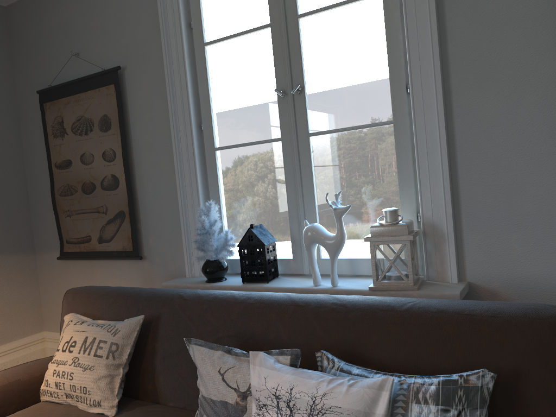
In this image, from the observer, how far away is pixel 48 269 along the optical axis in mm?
3370

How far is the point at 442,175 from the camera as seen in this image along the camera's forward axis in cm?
192

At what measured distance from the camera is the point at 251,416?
1.46m

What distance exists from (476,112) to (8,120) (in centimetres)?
301

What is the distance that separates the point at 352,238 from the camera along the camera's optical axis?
223 cm

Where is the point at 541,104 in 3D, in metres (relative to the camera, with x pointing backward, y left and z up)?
(-1.76, -0.96, 0.37)

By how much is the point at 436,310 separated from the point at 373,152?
89 centimetres

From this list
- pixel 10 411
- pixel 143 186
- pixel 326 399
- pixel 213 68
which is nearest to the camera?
pixel 326 399

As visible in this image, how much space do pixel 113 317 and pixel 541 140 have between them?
1.88 m

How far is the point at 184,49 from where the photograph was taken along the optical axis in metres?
2.57

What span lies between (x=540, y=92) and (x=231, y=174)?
1.47 m

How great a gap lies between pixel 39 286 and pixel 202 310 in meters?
2.10

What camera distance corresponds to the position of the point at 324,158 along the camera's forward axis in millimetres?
2268

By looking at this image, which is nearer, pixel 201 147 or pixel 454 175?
pixel 454 175

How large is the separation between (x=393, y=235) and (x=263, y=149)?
0.85 metres

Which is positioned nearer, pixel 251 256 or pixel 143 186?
pixel 251 256

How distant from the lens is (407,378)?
4.33 feet

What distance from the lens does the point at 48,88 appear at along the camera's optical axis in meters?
3.11

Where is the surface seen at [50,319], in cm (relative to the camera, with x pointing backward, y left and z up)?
(-341, 161, -81)

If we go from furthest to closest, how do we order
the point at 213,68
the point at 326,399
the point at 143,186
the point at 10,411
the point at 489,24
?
the point at 143,186 > the point at 213,68 > the point at 10,411 > the point at 489,24 > the point at 326,399

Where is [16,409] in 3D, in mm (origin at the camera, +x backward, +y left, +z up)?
(-1980, 1075, -838)

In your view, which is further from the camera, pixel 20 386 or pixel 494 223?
pixel 20 386

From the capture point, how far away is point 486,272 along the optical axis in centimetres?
190
